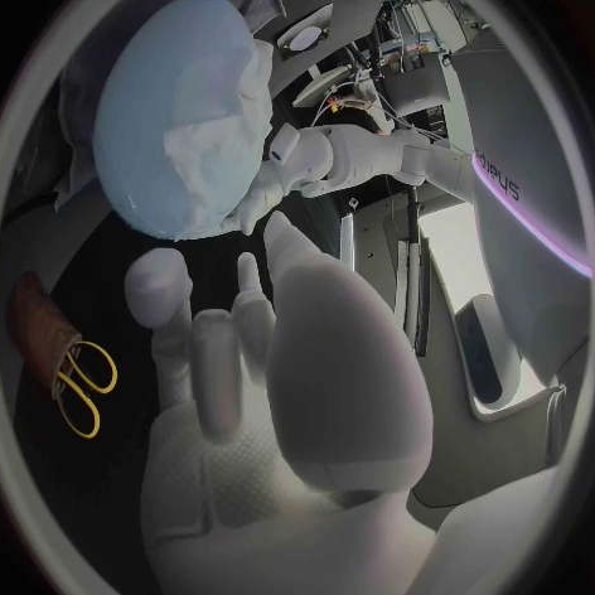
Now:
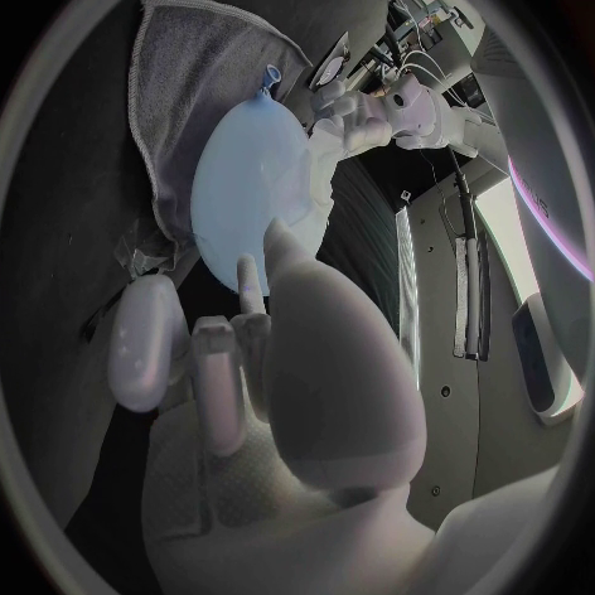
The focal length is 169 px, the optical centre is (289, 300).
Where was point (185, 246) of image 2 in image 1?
[84, 158]
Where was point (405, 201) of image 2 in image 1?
[352, 208]
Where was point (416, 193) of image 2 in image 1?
[364, 203]
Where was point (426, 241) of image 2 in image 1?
[367, 247]
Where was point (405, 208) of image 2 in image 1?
[351, 215]
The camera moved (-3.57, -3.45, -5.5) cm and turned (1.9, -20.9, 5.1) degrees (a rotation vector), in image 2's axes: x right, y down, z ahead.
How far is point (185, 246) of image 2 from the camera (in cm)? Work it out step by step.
Same point in image 1: (84, 158)
Lens distortion: too large to triangulate
Depth by eye ~ 19.7 cm
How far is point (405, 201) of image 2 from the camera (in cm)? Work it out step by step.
Same point in image 1: (352, 208)
Lens distortion: too large to triangulate
Depth by eye ~ 228.3 cm
